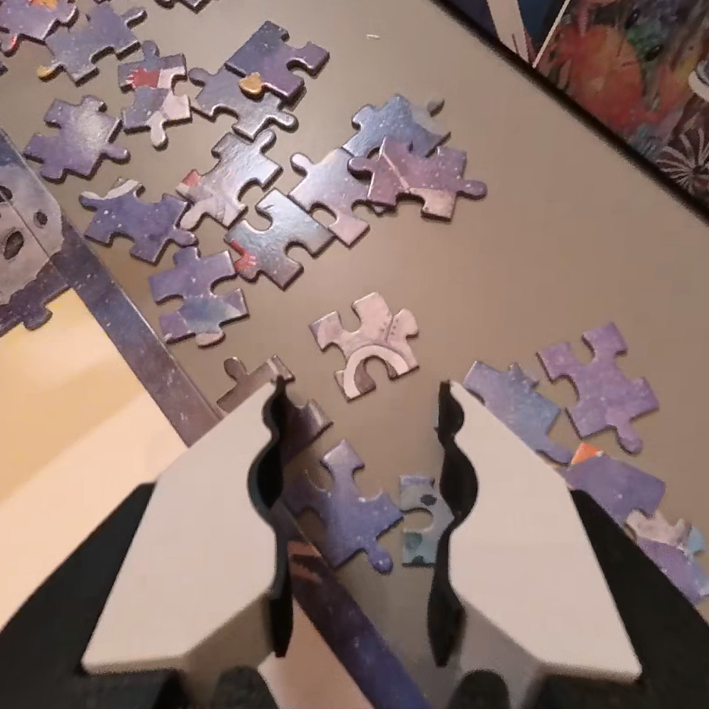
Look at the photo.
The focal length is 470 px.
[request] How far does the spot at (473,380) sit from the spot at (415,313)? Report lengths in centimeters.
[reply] 3.1 cm
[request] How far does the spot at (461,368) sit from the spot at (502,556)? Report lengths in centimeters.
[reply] 9.0 cm
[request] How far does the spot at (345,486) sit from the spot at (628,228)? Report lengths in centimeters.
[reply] 13.1 cm
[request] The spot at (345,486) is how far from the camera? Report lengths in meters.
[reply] 0.146 m
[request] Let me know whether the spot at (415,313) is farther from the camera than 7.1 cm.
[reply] yep
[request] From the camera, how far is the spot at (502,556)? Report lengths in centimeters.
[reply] 7.2 cm
